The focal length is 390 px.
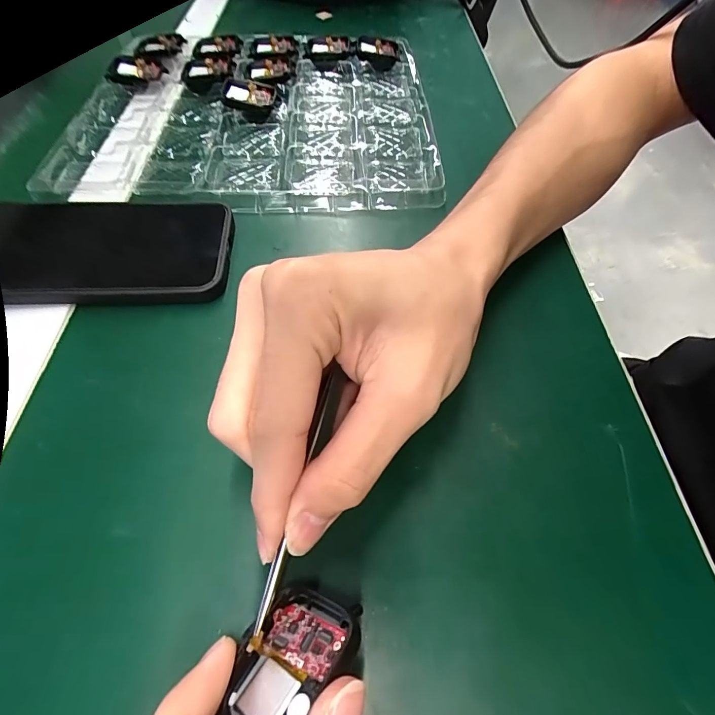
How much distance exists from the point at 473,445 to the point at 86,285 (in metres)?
0.219

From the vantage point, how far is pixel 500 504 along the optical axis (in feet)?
0.564

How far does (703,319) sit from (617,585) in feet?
4.419

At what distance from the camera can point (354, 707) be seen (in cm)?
10.4

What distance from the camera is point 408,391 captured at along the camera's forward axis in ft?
0.439

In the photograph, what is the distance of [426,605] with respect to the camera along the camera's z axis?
0.488ft

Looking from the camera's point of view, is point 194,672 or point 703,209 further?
point 703,209

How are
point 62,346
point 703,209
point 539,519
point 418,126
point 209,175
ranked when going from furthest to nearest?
point 703,209, point 418,126, point 209,175, point 62,346, point 539,519

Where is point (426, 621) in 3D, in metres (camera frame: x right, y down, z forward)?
(0.026, 0.098, 0.146)

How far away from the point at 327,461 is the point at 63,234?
0.218m

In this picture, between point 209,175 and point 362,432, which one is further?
point 209,175

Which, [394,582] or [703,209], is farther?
[703,209]

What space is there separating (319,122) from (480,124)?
18.1 cm

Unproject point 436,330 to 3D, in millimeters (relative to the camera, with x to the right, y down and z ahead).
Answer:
(28, -10, 142)

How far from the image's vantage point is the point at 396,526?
0.544ft

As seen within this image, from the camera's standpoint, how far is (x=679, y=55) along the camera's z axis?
253 mm

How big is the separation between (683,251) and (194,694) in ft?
5.533

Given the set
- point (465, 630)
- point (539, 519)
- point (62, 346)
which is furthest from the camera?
point (62, 346)

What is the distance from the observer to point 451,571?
0.156m

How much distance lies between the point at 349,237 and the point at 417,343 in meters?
0.144

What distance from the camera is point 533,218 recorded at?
8.21 inches

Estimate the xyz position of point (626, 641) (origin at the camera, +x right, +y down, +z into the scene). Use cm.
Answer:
(9.9, 10.4, 14.5)

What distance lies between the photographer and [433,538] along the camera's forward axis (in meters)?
0.163
